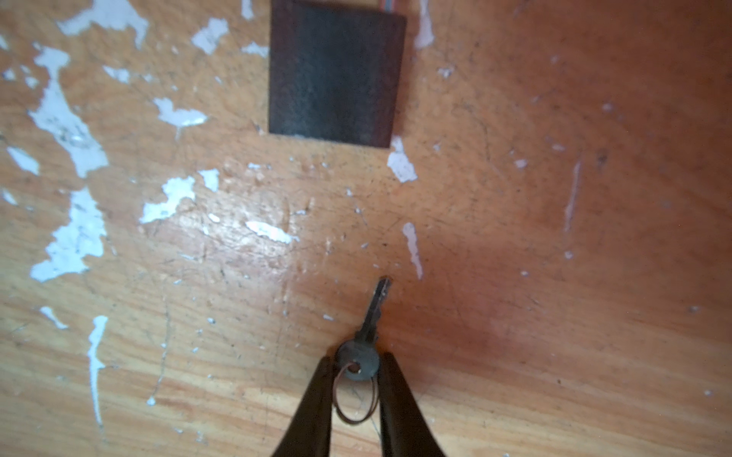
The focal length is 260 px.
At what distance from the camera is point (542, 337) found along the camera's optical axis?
0.308 feet

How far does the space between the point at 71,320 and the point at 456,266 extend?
13.9 centimetres

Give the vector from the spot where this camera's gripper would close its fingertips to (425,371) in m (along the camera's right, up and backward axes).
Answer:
(0.027, -0.003, -0.004)

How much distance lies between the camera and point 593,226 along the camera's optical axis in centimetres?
8.3

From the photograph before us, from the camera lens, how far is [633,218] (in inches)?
3.23

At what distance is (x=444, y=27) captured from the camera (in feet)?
0.225

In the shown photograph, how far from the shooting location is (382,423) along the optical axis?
0.090 m

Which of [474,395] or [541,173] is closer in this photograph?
[541,173]

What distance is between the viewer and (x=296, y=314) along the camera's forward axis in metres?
0.092

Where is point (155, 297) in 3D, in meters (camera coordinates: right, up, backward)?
(-0.071, -0.025, -0.090)

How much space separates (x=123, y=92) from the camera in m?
0.073

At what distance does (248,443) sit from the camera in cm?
10.8

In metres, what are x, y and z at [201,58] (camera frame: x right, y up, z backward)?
(-0.043, 0.042, -0.071)

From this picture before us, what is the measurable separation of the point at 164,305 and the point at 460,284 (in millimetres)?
104

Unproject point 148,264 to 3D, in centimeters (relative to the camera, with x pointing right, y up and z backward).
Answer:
(-7.1, -1.4, -8.7)

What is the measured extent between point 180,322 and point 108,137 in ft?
0.200

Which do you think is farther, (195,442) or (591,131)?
(195,442)

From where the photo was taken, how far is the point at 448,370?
0.098 meters

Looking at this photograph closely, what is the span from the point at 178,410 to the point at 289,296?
6.9 cm

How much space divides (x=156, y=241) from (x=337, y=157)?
65mm

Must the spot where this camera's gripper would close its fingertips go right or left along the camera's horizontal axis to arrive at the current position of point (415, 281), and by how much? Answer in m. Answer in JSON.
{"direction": "right", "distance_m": 0.021}

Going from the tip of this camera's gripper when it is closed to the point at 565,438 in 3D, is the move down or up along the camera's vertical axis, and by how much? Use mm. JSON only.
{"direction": "down", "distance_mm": 34}

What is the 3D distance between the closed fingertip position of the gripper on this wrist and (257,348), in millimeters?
36

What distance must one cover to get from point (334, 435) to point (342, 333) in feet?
0.155
